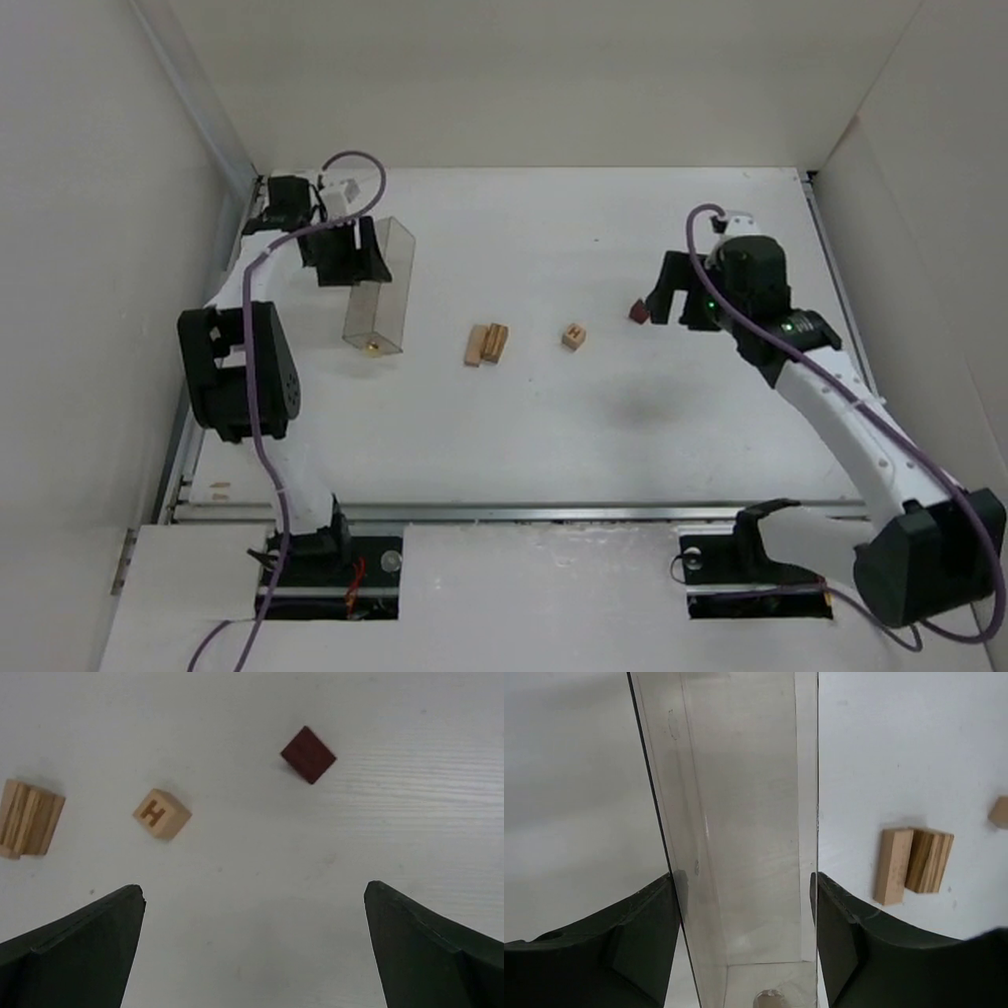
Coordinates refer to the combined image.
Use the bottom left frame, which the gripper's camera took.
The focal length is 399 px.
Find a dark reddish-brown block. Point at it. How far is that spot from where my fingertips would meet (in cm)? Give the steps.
Where the fingertips would meet: pixel (253, 891), depth ≈ 14.9 cm
Dark reddish-brown block: pixel (306, 755), depth ≈ 30.5 cm
Forward = object depth − fingertip depth = 30.5 − 14.9 = 15.6 cm
Right of the fingertips ≈ 3.5 cm
Down from the fingertips ≈ -8.4 cm
Total distance = √(forward² + right² + down²) = √(15.6² + 3.5² + (-8.4)²) = 18.1 cm
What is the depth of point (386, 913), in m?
0.12
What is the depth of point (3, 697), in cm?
40.3
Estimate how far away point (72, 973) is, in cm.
9.5
